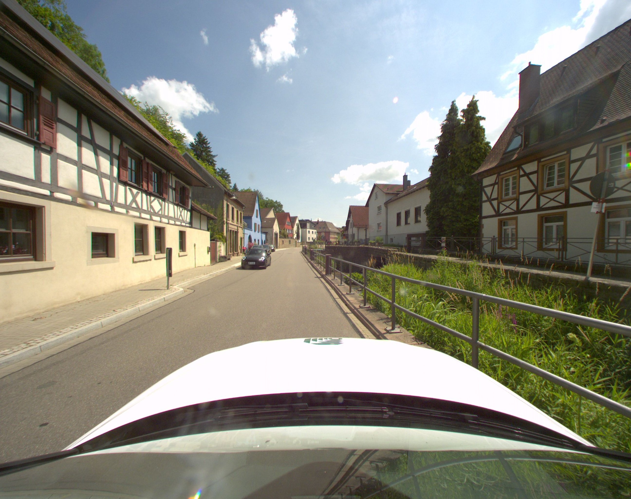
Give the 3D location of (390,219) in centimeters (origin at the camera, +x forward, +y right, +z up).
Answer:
(3411, 1021, 410)

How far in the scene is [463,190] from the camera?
1810 centimetres

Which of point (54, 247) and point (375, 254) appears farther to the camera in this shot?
point (375, 254)

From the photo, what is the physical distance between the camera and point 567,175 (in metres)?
11.2

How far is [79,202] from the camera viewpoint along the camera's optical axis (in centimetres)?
640

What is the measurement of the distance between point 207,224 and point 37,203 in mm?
13835

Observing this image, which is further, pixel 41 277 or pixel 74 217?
pixel 74 217

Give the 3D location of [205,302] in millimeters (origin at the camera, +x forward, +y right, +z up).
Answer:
(6665, -3218, -1519)

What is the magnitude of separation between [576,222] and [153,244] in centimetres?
1890

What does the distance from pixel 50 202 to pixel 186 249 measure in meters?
8.75

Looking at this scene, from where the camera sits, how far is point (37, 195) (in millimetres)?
5289

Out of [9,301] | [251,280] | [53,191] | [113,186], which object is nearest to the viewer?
[9,301]

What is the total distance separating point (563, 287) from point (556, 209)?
359 inches

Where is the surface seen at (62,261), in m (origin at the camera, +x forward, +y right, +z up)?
(5.66, -6.17, -0.31)

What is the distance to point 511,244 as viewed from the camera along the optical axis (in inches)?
559

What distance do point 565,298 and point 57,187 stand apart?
1192cm

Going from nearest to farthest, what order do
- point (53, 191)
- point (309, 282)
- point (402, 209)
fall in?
point (53, 191) → point (309, 282) → point (402, 209)

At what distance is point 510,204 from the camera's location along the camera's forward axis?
14042 mm

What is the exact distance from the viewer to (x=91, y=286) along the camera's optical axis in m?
6.46

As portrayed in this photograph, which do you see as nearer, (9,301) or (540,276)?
(9,301)

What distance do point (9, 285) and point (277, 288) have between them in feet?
20.4

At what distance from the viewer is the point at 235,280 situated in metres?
11.1

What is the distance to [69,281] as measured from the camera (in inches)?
230
